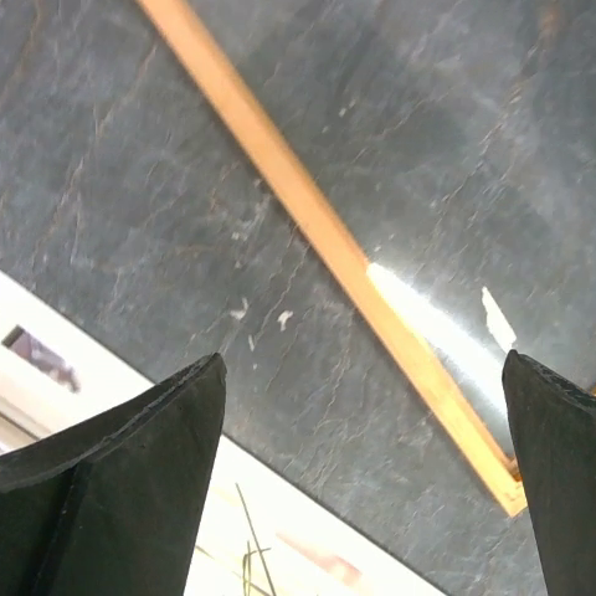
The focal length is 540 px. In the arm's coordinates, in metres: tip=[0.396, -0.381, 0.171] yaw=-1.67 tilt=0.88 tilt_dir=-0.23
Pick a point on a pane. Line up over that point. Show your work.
Pane: pixel (21, 342)
Spot straight below the gripper: (325, 329)
Error right in the image ~ -0.156 m
Error up in the image ~ -0.005 m
Image right, in the arm's axes = (cos(yaw), sin(yaw)) = (cos(-1.67), sin(-1.67)) = (-0.099, -0.995)
Image up, in the arm's axes = (-sin(yaw), cos(yaw)) = (0.995, -0.099)
Move = error right * image right + error up * image up = -0.156 * (-0.099, -0.995) + (-0.005) * (0.995, -0.099) = (0.010, 0.156) m
New position = tip + move = (0.396, -0.381) + (0.010, 0.156) = (0.406, -0.225) m
Length of the move = sqrt(0.010**2 + 0.156**2) = 0.156 m
Lined up before moving (within 0.02 m)? 0.156 >= 0.02, so no
